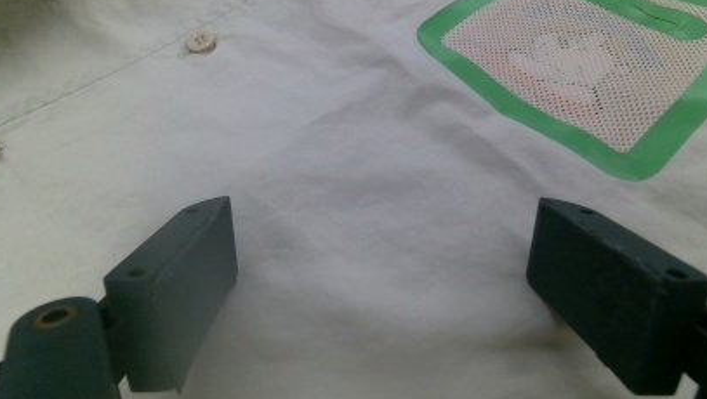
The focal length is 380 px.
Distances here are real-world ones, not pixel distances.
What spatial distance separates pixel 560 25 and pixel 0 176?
197 millimetres

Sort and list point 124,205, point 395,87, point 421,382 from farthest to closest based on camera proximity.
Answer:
point 395,87 → point 124,205 → point 421,382

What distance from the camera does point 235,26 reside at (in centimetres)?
14.3

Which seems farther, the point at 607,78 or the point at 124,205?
the point at 607,78

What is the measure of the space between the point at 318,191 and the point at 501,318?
0.058m

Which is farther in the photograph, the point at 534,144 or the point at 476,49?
the point at 476,49

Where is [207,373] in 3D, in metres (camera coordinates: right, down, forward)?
(-0.034, 0.040, 0.087)

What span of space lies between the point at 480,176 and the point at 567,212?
0.036 m

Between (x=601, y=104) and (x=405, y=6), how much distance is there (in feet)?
0.265

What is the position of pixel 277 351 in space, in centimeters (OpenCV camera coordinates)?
(-1.8, 3.6, 9.0)

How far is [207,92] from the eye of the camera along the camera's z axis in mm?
128

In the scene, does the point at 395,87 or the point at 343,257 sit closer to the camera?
the point at 343,257

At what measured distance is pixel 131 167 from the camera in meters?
0.113

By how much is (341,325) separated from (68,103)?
0.118 metres

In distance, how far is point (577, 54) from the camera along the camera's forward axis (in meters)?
0.136

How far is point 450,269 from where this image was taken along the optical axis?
99 millimetres

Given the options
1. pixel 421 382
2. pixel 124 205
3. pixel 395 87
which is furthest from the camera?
pixel 395 87

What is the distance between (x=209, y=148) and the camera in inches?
4.57

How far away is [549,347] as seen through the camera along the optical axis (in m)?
0.090

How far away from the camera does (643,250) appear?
6.6 cm

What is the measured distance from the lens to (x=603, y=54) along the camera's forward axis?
13.5cm

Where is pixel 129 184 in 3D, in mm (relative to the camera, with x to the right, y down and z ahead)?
(-66, -4, 110)

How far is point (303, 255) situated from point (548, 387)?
0.215 ft
